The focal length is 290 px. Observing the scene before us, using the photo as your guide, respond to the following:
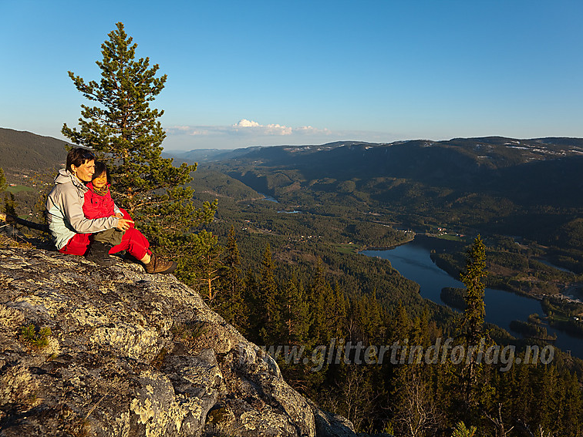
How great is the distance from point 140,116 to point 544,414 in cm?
5531

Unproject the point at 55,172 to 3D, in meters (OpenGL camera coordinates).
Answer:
(-9.41, 1.83, -11.88)

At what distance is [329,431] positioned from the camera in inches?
338

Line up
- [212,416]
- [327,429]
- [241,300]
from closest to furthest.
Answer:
1. [212,416]
2. [327,429]
3. [241,300]

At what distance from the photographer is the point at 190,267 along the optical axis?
888 inches

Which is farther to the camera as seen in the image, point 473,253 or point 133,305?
point 473,253

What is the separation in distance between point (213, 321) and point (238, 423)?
117 inches

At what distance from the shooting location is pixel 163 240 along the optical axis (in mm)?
13957

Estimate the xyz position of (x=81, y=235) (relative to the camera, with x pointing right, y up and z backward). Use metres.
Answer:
(-5.01, -0.41, -7.09)

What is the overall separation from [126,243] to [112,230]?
0.61 meters

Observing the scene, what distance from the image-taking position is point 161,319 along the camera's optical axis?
23.1 ft

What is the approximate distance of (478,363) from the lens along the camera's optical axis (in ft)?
65.2

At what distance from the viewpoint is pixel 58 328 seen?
5.06 metres

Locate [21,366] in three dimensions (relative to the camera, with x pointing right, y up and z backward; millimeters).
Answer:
(-3665, -2023, -4070)

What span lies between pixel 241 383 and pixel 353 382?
2574 centimetres

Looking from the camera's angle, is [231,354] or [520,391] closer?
[231,354]

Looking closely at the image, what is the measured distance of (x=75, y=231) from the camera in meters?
6.55

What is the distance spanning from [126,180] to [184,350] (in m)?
9.96

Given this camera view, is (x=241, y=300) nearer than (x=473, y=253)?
No

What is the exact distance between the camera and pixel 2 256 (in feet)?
20.8

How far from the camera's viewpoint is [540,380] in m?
39.8

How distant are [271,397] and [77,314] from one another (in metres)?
4.58

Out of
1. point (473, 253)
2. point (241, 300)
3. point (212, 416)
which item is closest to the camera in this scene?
point (212, 416)
